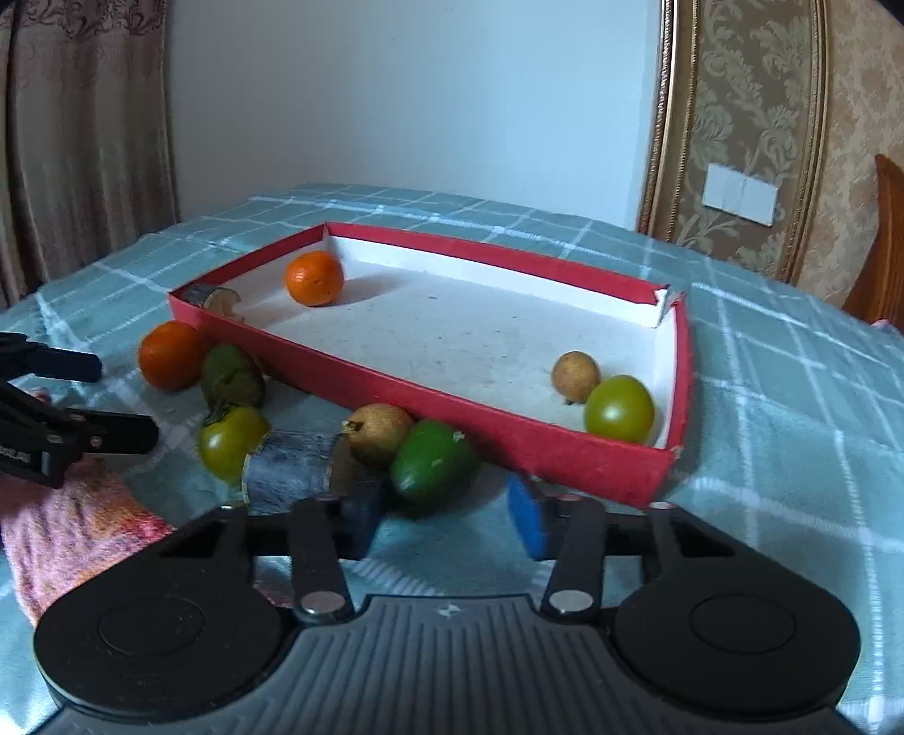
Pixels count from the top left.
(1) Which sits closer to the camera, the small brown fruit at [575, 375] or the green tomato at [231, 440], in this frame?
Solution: green tomato
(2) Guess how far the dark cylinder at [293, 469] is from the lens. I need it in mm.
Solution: 131
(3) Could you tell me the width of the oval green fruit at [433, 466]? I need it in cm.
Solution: 3.4
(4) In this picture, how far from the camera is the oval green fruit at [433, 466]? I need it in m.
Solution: 0.141
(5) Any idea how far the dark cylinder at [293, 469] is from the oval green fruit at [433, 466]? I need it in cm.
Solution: 4.7
